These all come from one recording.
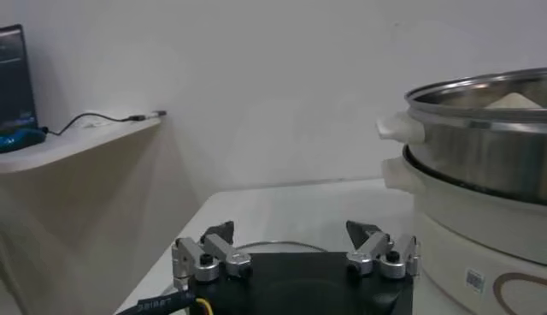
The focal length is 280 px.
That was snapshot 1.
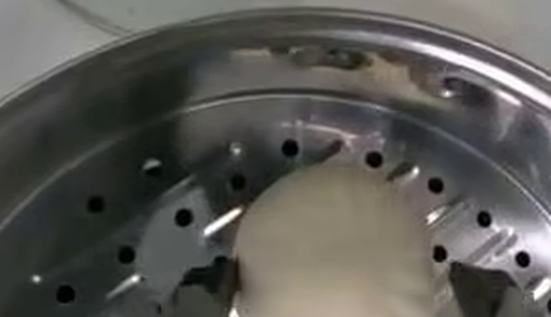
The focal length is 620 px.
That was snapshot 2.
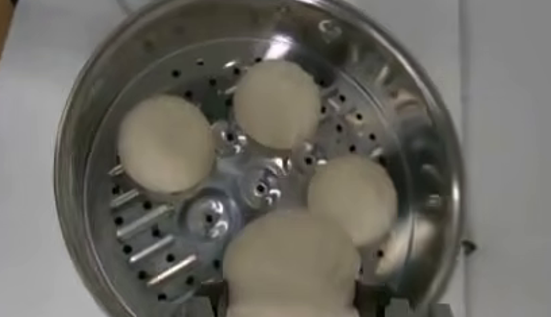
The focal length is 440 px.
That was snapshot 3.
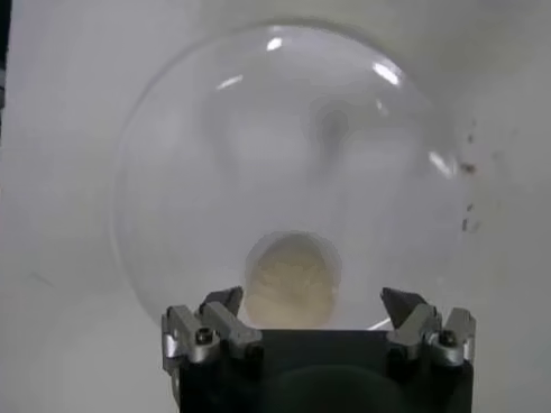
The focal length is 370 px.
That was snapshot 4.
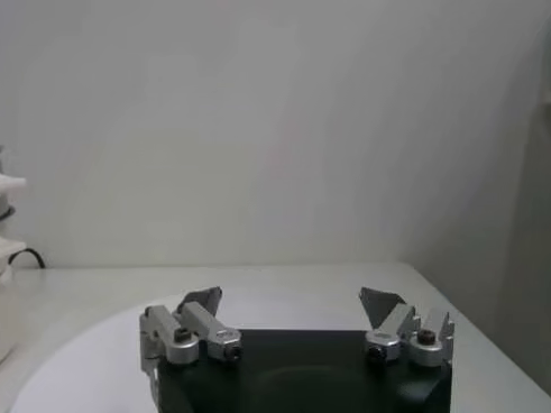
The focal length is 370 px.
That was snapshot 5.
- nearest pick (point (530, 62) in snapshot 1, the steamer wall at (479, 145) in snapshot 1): The steamer wall at (479, 145) in snapshot 1.
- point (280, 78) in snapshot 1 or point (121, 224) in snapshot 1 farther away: Point (121, 224) in snapshot 1.
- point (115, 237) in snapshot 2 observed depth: 239 millimetres.
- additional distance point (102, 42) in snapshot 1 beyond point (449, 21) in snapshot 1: 120 millimetres.
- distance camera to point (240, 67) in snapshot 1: 627 millimetres.
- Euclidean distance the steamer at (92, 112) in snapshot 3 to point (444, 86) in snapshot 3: 495 millimetres.
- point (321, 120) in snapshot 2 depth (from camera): 251 millimetres.
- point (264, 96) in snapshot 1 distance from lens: 639 millimetres.
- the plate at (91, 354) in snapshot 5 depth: 355 millimetres.
